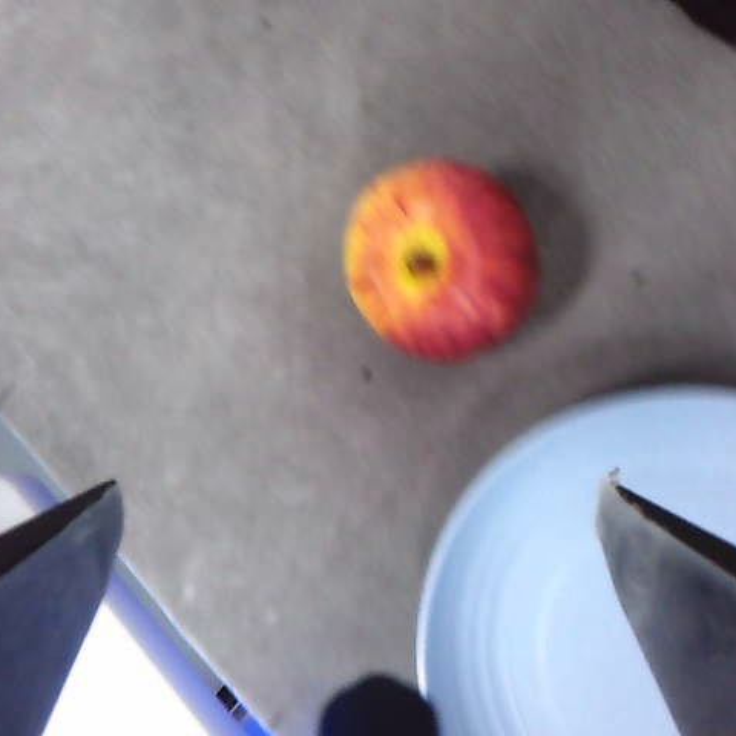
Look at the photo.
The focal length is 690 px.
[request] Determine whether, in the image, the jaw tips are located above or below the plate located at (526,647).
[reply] above
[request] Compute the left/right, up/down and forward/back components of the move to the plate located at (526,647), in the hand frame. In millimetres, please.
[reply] 63mm to the right, 133mm down and 102mm forward
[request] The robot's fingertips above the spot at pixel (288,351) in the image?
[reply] no
